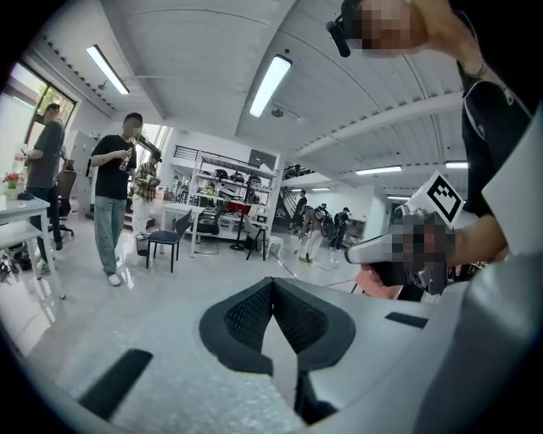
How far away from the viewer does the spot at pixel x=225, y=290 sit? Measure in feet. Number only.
4.4
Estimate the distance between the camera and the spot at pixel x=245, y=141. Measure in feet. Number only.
10.7
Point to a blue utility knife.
Not visible.
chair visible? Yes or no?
Yes.
